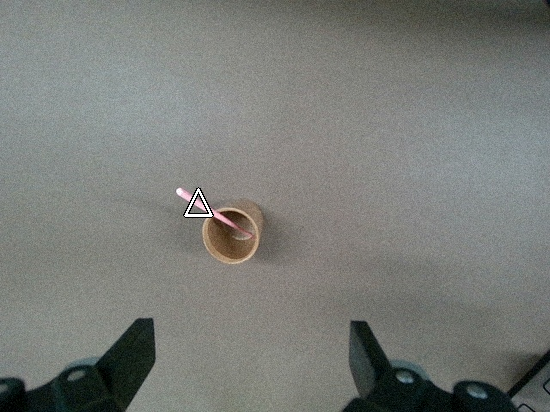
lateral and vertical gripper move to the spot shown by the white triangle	0.09 metres left, 0.04 metres up
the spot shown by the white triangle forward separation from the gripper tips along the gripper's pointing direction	0.26 metres
